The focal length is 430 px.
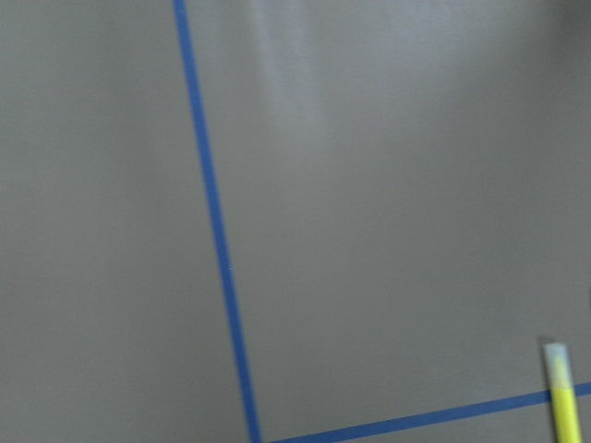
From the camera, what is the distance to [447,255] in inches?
14.21

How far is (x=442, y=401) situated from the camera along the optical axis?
0.359 metres

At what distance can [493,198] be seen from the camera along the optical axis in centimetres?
36.4

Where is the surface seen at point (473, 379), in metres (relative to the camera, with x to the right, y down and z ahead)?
(0.150, 0.132, 0.361)

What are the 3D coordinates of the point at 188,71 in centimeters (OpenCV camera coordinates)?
(-8.8, -12.5, 35.1)

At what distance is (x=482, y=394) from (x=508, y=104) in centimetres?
24.7

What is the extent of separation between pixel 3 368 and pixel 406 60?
41.5 centimetres

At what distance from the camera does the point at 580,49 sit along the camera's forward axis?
36.9 cm

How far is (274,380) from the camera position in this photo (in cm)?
35.2

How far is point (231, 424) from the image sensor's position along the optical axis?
1.147 feet

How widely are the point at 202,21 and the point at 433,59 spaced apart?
0.195m

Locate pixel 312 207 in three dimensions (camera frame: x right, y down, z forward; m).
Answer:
(0.014, -0.013, 0.356)

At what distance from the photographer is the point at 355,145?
0.358 metres

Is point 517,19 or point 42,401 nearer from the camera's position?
point 42,401

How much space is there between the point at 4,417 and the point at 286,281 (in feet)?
0.823

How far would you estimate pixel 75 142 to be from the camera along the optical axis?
0.346 meters

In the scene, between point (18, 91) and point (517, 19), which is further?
point (517, 19)

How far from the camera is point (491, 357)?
1.187 feet

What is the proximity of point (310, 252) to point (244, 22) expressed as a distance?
0.198 meters

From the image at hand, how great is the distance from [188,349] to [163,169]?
0.486 ft
